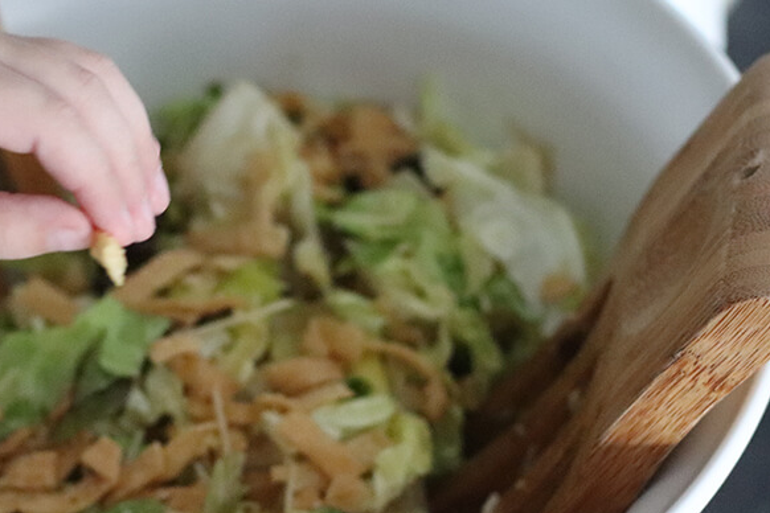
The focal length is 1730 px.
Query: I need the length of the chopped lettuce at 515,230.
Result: Somewhere around 6.7 cm.
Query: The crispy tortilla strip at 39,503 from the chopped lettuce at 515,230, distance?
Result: About 18.3 cm, straight-line.
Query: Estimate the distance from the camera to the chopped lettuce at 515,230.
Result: 56.2 cm or so.
